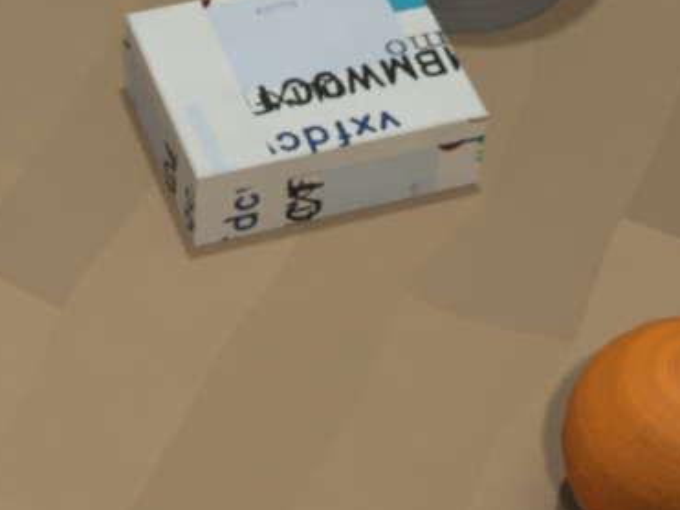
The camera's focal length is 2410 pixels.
Operator: Please report the distance between the lens and pixel (374, 101). Answer in millimetres. Roughly is fine. Don't use digits.
Robot: Six hundred fifty-two millimetres.
Operator: Determine whether the box at (301, 101) is positioned at a distance of less than 1000 millimetres from the camera.
Robot: Yes.
Operator: What is the distance between the camera and pixel (415, 316)? Answer in millimetres. Roughly is fine. Don't use digits.
Robot: Six hundred forty-two millimetres.
Operator: Distance of pixel (396, 28) from camera < 1400 millimetres?
Robot: Yes.
Operator: For this image, determine the depth of pixel (503, 316). Answer in millimetres. Roughly is fine. Don't use digits.
Robot: Six hundred forty-four millimetres.
Operator: Tell me the distance from the viewpoint to pixel (92, 171). Answer in millimetres. Roughly is fine. Don't use digits.
Robot: Six hundred sixty-seven millimetres.
